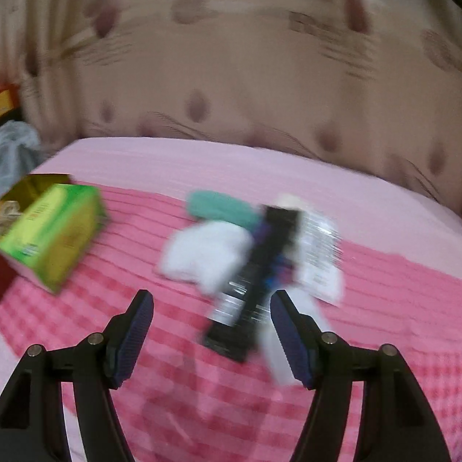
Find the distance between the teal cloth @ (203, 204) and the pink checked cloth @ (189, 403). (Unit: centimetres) About 18cm.
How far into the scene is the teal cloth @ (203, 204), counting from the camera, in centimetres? About 23cm.
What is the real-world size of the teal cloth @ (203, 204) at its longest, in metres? About 0.08m.
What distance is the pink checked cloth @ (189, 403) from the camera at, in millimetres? About 131mm.
